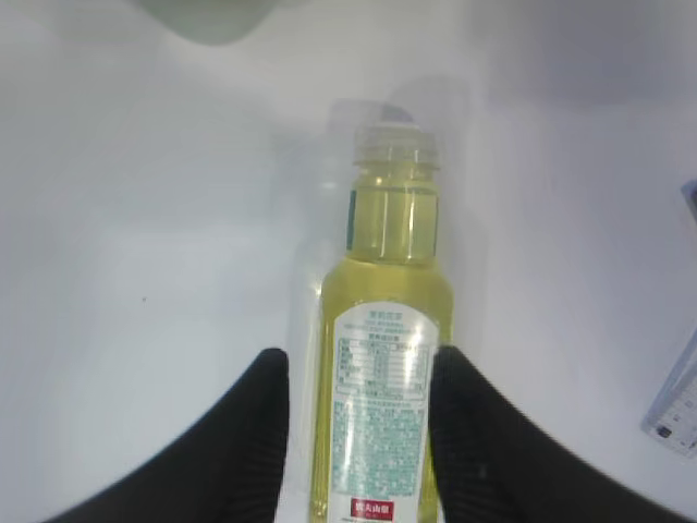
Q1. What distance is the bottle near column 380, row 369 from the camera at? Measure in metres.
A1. It's roughly 0.22 m from the lens.

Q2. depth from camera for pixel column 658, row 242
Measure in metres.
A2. Roughly 0.27 m.

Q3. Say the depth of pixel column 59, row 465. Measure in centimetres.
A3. About 30 cm from the camera.

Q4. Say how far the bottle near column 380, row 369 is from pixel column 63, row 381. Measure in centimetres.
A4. Just about 19 cm.

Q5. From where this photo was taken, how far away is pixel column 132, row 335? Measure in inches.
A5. Its depth is about 11 in.

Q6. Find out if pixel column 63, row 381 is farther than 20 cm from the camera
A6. Yes

